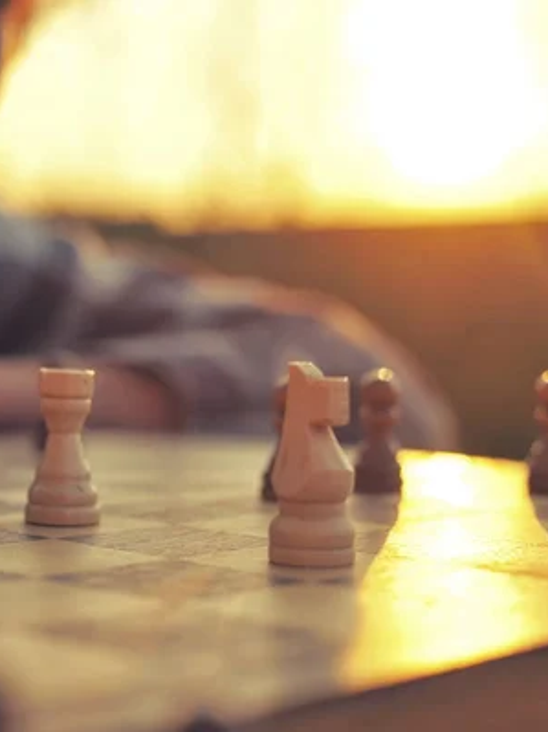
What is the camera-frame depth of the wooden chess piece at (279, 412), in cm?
85.6
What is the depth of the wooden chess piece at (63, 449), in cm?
76.2
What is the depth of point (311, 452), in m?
0.705
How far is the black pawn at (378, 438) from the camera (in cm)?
85.3
